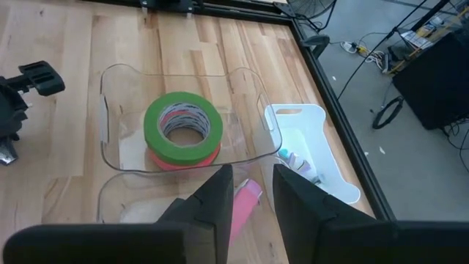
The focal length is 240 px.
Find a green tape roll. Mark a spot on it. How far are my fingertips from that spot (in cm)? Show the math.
Where the fingertips would meet: at (254, 174), depth ~ 10.9 cm
Green tape roll: at (179, 110), depth ~ 39.9 cm
Forward = object depth - fingertip depth = 39.9 - 10.9 = 29.0 cm
Right of the fingertips ~ -9.7 cm
Down from the fingertips ~ -5.7 cm
Straight-line distance = sqrt(forward**2 + right**2 + down**2) = sqrt(29.0**2 + (-9.7)**2 + (-5.7)**2) = 31.1 cm
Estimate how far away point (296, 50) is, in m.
0.68
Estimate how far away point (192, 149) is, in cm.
35.3
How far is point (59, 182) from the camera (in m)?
0.34
